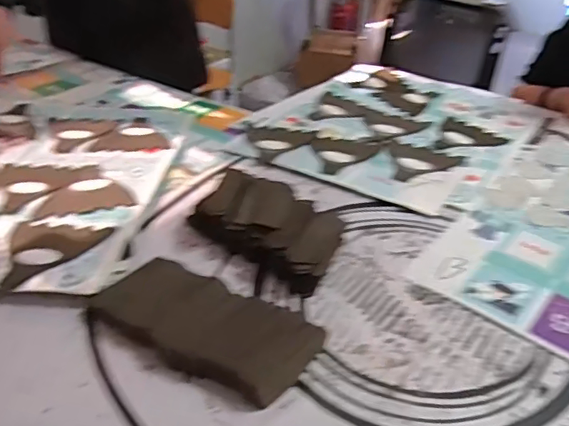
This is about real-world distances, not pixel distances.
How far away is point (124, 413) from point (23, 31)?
119.2cm

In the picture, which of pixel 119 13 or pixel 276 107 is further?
pixel 119 13

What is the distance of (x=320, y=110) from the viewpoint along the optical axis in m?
1.017

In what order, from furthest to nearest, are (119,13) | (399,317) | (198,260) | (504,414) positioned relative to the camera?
(119,13) → (198,260) → (399,317) → (504,414)

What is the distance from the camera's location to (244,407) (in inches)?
19.44

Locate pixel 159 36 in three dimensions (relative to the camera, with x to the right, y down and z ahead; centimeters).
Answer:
(-29.1, -41.5, 128.1)

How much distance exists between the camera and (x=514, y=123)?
3.257 feet

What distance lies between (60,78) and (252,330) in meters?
0.858

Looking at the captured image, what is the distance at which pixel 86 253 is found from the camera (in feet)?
2.172

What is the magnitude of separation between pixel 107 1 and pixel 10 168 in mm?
560

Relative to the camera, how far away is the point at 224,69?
1.997 meters

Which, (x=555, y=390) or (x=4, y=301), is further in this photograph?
(x=4, y=301)

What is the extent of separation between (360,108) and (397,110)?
0.241 ft

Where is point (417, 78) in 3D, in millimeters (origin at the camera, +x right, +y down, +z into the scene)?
(298, -301, 1204)

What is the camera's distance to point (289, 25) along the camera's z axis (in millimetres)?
2816

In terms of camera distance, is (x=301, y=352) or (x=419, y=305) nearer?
(x=301, y=352)

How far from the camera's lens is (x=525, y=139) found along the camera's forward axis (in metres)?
0.939

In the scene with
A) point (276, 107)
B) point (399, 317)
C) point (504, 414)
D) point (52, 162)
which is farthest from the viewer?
point (276, 107)

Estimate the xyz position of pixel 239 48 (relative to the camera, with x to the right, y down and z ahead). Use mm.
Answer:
(-227, -828, 2740)

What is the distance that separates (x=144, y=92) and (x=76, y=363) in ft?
2.334

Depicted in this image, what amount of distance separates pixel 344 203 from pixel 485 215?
0.651 ft

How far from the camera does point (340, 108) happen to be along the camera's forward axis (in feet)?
3.382

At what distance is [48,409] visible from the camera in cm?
49.6
